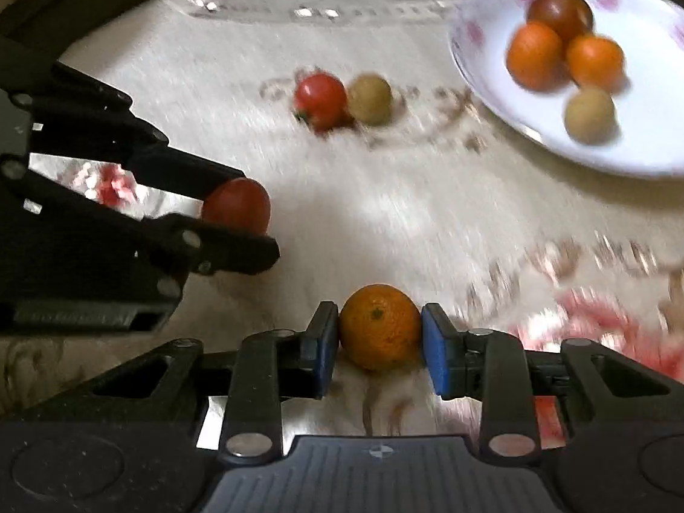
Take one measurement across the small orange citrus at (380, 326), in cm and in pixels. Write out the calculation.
Physical span ~ 2.7 cm
Opposite edges: (380, 284), (380, 370)
Apparent span = 370 - 284 = 86 px
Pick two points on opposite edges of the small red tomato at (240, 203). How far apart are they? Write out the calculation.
Physical span ~ 2.6 cm
Opposite edges: (208, 195), (270, 211)
Apparent span = sqrt((270 - 208)**2 + (211 - 195)**2) = 64 px
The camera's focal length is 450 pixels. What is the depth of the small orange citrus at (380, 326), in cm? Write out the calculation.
Depth = focal length * physical span / apparent span = 450 * 2.7 / 86 = 14.1 cm
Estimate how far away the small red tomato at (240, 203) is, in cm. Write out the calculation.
Depth = focal length * physical span / apparent span = 450 * 2.6 / 64 = 18.3 cm
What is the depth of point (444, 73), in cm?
25.8
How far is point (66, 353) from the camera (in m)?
0.171
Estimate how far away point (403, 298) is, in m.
0.138
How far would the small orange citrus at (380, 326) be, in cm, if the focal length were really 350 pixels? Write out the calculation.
Depth = focal length * physical span / apparent span = 350 * 2.7 / 86 = 11.0 cm
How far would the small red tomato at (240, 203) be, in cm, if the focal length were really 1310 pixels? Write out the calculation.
Depth = focal length * physical span / apparent span = 1310 * 2.6 / 64 = 53.2 cm
